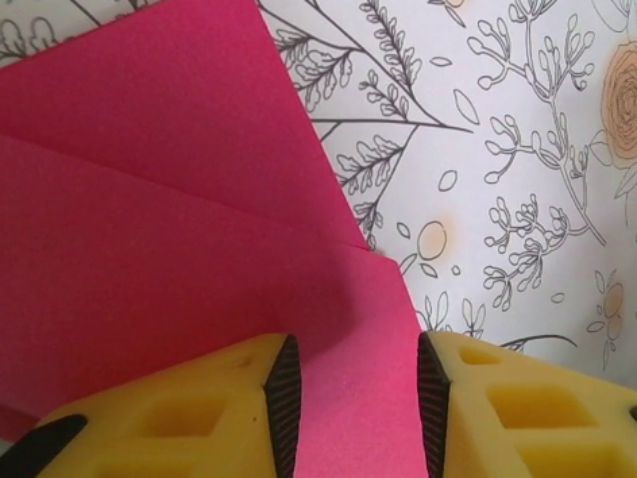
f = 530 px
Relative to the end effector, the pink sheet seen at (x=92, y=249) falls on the left.
